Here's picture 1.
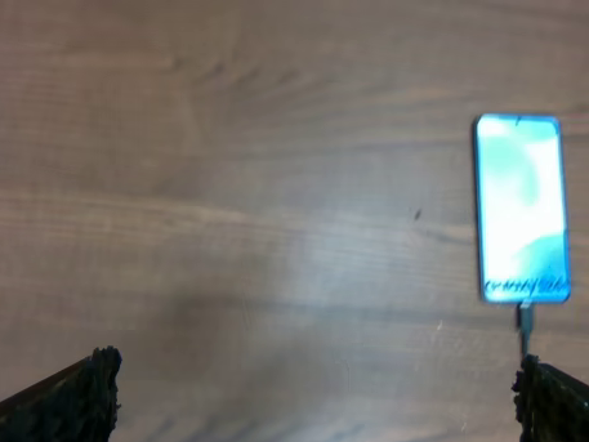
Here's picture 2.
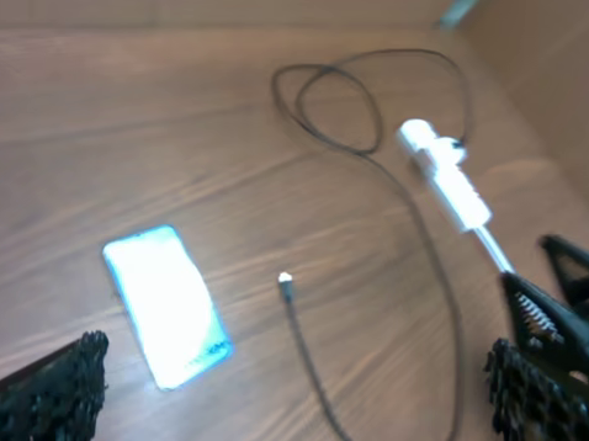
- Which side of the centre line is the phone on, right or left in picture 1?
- right
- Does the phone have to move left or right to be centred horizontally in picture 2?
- right
